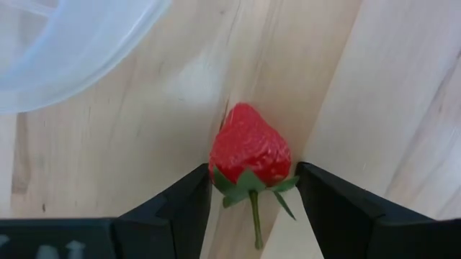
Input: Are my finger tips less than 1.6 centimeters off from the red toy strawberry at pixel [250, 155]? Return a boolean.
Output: False
